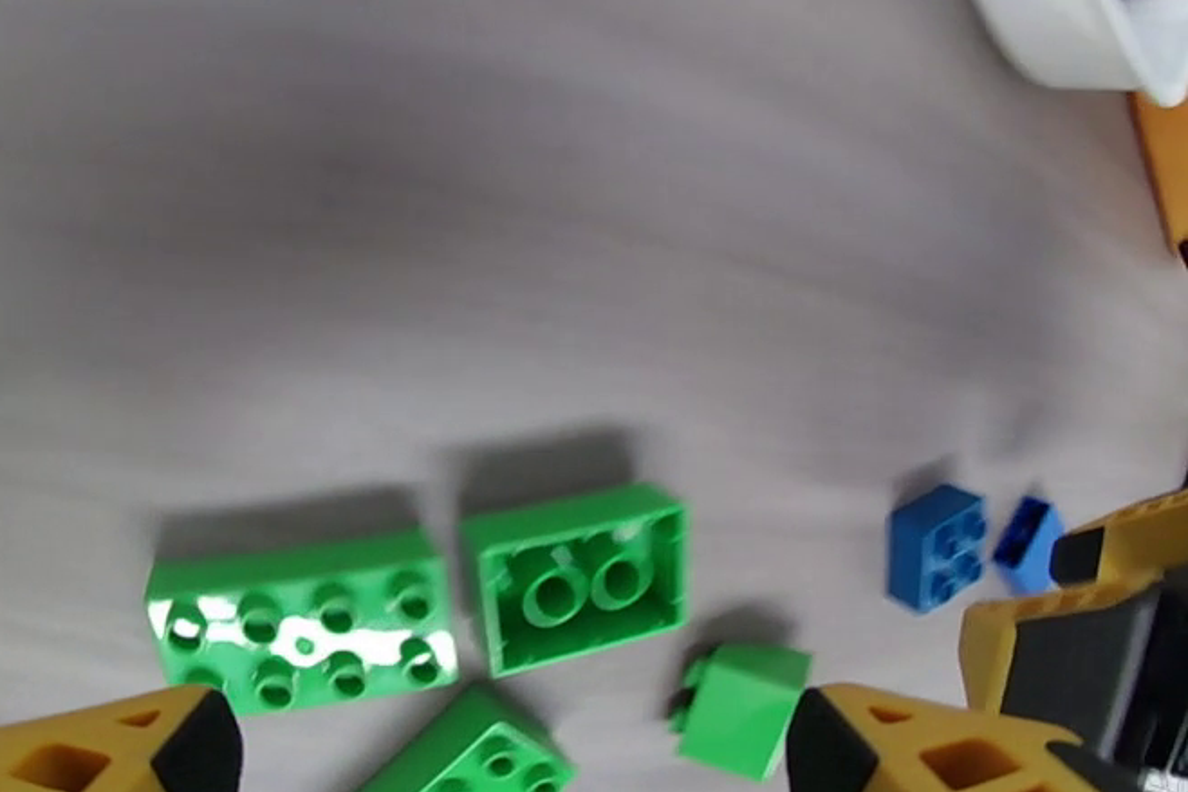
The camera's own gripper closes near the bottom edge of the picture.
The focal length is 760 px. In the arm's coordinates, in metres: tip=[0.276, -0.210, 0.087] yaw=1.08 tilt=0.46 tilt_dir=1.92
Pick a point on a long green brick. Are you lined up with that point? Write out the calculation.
Long green brick: at (318, 625)
Going straight down, the gripper lands at: (402, 576)
Offset right in the picture ~ -0.017 m
Offset up in the picture ~ -0.008 m
Picture right, in the arm's axes = (cos(yaw), sin(yaw)) = (cos(1.08), sin(1.08)) = (0.471, 0.882)
Picture up, in the arm's axes = (-sin(yaw), cos(yaw)) = (-0.882, 0.471)
Move = offset right * picture right + offset up * picture up = -0.017 * (0.471, 0.882) + (-0.008) * (-0.882, 0.471) = (-0.001, -0.019) m
Goal = tip + move = (0.276, -0.210) + (-0.001, -0.019) = (0.275, -0.229) m
Length of the move = sqrt((-0.001)**2 + (-0.019)**2) = 0.019 m
Lined up (within 0.02 m)? 0.019 < 0.02, so yes
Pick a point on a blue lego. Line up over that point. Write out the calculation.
Blue lego: at (939, 529)
Going straight down, the gripper lands at: (402, 576)
Offset right in the picture ~ 0.167 m
Offset up in the picture ~ -0.014 m, ignoring height (the point only appears above the landing spot because of the viewpoint)
Picture right, in the arm's axes = (cos(yaw), sin(yaw)) = (cos(1.08), sin(1.08)) = (0.471, 0.882)
Picture up, in the arm's axes = (-sin(yaw), cos(yaw)) = (-0.882, 0.471)
Move = offset right * picture right + offset up * picture up = 0.167 * (0.471, 0.882) + (-0.014) * (-0.882, 0.471) = (0.091, 0.141) m
Goal = tip + move = (0.276, -0.210) + (0.091, 0.141) = (0.367, -0.069) m
Length of the move = sqrt(0.091**2 + 0.141**2) = 0.168 m
Lined up before moving (within 0.02 m)? 0.168 >= 0.02, so no
